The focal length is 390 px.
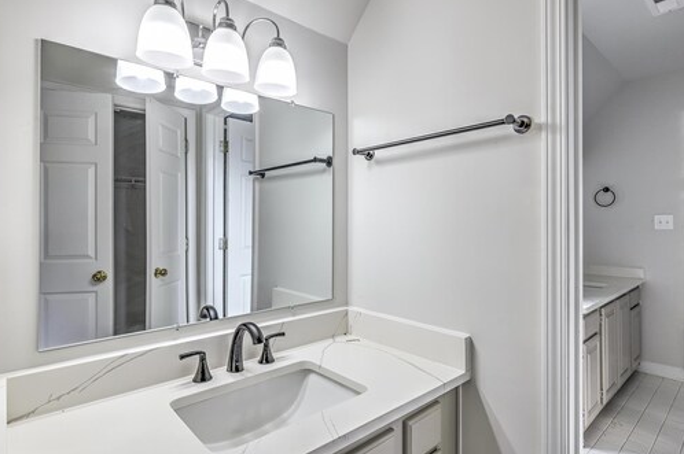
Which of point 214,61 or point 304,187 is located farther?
point 304,187

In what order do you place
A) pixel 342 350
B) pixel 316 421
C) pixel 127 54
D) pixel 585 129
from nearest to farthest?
pixel 316 421 → pixel 127 54 → pixel 342 350 → pixel 585 129

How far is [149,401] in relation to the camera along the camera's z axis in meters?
1.13

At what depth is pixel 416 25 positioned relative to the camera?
1.41 meters

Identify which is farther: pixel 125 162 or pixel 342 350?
pixel 342 350

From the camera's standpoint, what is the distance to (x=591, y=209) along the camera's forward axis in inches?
125

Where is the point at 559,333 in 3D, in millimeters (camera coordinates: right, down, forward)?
(605, 296, 1036)

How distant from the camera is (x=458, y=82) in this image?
1275mm

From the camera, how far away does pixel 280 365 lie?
4.42 ft

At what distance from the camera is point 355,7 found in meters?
1.58

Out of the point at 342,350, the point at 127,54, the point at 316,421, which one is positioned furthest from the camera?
the point at 342,350

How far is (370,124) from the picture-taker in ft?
5.23

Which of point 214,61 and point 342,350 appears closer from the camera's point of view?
point 214,61

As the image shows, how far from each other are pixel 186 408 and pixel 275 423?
11.5 inches

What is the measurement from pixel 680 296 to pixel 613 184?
0.97 metres

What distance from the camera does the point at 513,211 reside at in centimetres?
113

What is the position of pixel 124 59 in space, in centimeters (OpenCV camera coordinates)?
(-63, -49, 120)

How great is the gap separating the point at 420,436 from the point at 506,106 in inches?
39.5

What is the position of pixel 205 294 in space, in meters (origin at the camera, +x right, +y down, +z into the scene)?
(-0.45, 0.22, 1.36)

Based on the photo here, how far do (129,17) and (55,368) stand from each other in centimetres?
100

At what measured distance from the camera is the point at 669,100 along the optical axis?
8.80 ft

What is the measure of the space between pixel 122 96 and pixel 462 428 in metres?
1.48

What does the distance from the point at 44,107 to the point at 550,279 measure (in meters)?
1.43
